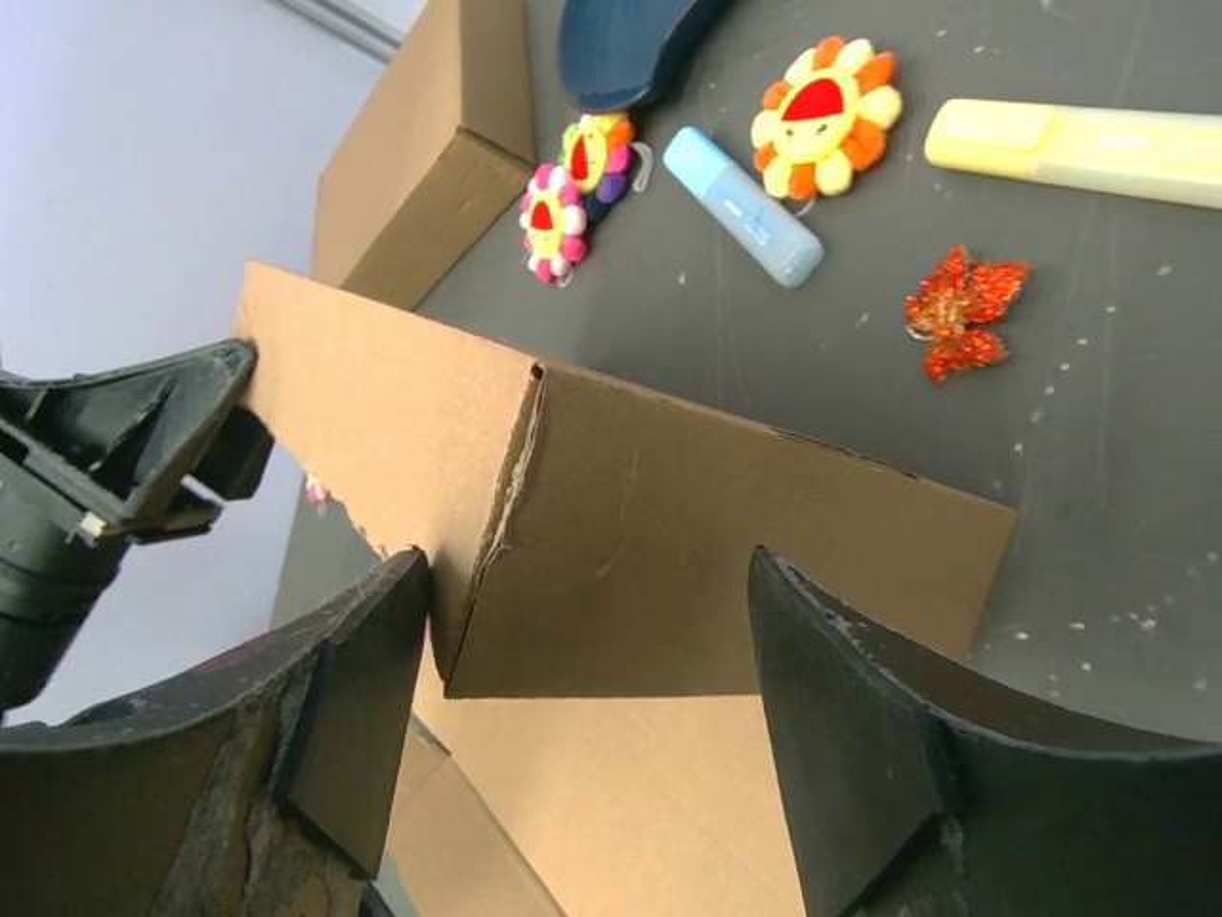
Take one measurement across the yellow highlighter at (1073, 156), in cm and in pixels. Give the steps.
Actual size ~ 2.4 cm
Edge pixels: (1072, 186), (1077, 108)
Size in the image = sqrt((1077 - 1072)**2 + (186 - 108)**2) = 78 px
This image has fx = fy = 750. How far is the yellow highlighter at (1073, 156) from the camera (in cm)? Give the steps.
Depth = focal length * actual size / size in the image = 750 * 2.4 / 78 = 23.1 cm
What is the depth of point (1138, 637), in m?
0.202
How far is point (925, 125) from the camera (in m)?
0.286
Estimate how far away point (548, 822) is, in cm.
36.9
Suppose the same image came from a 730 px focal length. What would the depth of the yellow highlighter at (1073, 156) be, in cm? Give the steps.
Depth = focal length * actual size / size in the image = 730 * 2.4 / 78 = 22.5 cm
